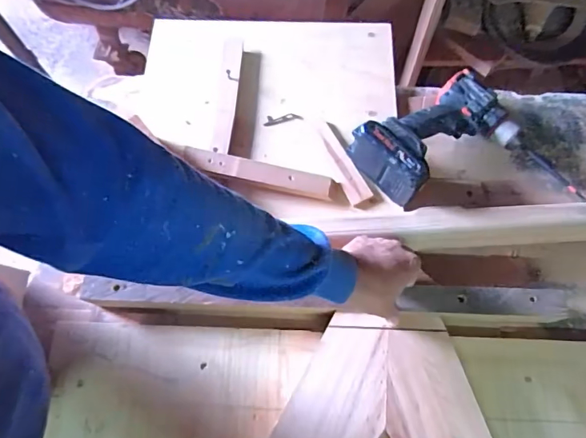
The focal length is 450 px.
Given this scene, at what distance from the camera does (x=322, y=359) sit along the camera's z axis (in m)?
0.54

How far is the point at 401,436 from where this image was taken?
500mm

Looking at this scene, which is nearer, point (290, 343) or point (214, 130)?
point (290, 343)

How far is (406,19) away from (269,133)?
2.528ft

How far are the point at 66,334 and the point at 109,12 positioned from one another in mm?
976

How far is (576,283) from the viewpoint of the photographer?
621mm

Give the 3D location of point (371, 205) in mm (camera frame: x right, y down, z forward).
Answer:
(112, -19, 640)

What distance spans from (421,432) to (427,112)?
42.4 centimetres

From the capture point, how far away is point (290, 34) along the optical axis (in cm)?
75.1

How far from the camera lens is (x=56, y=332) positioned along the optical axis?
0.57m

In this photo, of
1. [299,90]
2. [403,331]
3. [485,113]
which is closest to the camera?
[403,331]

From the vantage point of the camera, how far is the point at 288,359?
56.3cm

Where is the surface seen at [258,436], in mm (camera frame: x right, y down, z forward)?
(-40, 258, 532)

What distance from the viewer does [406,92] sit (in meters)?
0.73

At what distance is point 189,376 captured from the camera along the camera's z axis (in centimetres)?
55.9

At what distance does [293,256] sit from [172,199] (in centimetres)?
12.8

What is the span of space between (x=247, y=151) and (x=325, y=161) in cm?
12.0

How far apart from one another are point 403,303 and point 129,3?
3.584 ft

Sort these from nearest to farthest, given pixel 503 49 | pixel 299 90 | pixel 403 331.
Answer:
pixel 403 331
pixel 299 90
pixel 503 49

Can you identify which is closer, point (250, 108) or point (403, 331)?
point (403, 331)

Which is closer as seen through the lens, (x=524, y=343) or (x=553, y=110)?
(x=524, y=343)

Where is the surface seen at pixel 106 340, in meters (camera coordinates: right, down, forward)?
(-0.236, 0.154, 0.572)

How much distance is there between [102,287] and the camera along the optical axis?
558 mm
